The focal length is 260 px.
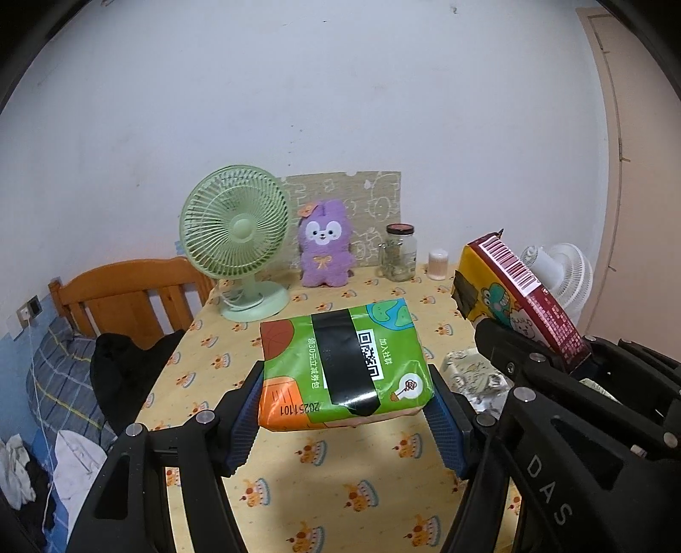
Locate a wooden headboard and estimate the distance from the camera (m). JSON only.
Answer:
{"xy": [127, 293], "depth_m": 0.702}

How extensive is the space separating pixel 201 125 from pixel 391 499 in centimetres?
88.7

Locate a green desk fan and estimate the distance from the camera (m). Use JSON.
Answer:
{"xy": [236, 238], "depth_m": 0.425}

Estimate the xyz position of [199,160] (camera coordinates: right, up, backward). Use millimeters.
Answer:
(-406, 386, -583)

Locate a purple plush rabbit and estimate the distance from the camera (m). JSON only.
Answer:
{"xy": [325, 244], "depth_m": 0.638}

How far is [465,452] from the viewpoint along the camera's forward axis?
61mm

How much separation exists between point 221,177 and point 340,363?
41.1 cm

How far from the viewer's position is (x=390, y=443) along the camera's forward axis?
285 millimetres

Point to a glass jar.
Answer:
[400, 252]

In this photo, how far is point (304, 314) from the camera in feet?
1.865

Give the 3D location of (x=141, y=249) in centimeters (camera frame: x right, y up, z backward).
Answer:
(-66.6, 16.1, -66.8)

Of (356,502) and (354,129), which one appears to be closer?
(356,502)

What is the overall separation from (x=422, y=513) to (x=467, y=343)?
318 mm

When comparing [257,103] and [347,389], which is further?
[257,103]

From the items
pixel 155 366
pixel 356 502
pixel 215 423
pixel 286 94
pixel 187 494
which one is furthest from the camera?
pixel 155 366

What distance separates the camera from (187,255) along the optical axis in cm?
40.6

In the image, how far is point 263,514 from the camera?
20.1 cm

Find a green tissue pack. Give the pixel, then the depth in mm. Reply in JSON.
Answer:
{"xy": [344, 362], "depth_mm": 105}

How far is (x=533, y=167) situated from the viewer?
2.166 ft

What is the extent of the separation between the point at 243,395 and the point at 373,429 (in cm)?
26.6

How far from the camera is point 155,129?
50.6 centimetres

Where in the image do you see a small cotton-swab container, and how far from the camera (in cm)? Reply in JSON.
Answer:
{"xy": [437, 264], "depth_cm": 66.8}

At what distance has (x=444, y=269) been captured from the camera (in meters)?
0.675
